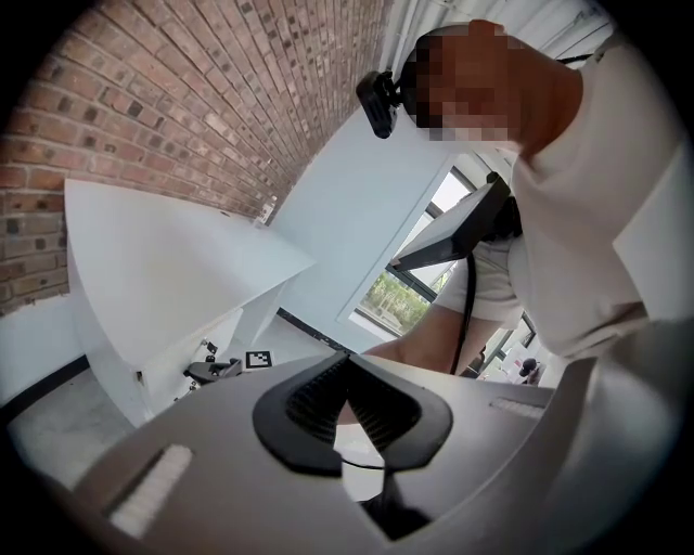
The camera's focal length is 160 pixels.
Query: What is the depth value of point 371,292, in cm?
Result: Around 200.2 cm.
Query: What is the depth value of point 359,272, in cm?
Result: Around 160.9 cm.
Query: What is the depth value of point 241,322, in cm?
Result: Around 100.8 cm.
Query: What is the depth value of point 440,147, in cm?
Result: Around 140.6 cm.
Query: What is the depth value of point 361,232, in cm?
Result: Around 154.4 cm.
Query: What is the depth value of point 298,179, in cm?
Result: Around 143.7 cm.
